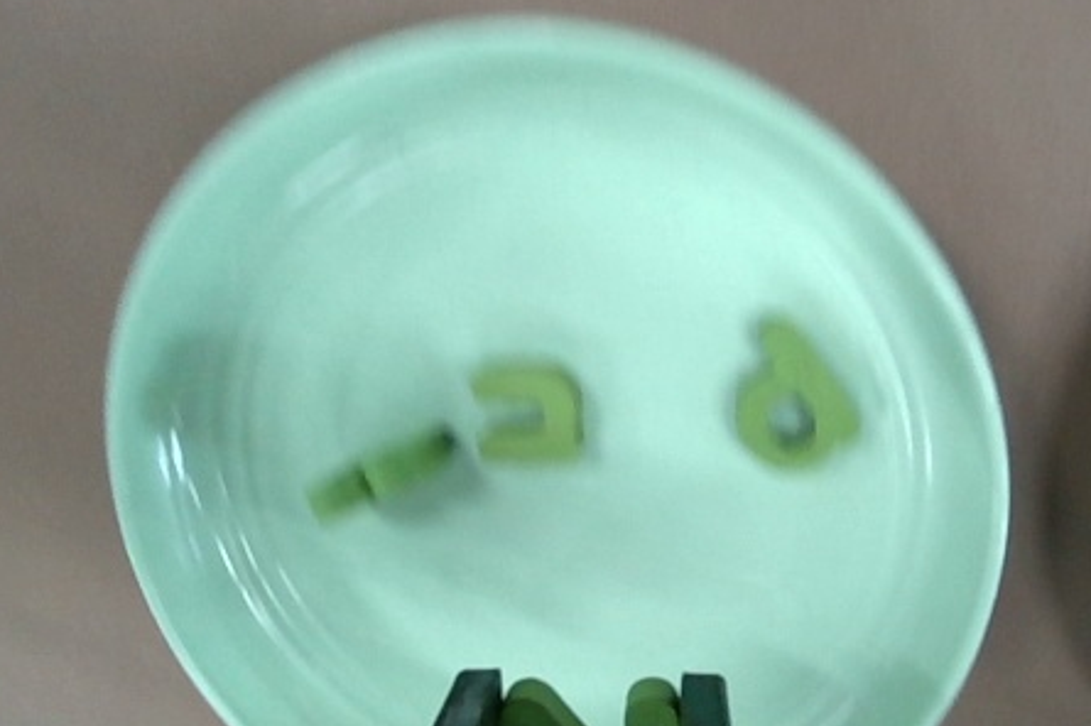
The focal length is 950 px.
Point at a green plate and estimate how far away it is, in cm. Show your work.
Position in the image: (577, 202)
Edges: (108, 394), (1002, 427)
Size in the image = √((1002 - 108)² + (427 - 394)²) = 895 px
True size ≈ 19.0 cm
Distance from the camera = focal length × true size / size in the image = 950 × 19.0 / 895 = 20.2 cm
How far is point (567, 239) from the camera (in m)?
0.209
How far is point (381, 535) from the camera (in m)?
0.238
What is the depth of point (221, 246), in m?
0.207
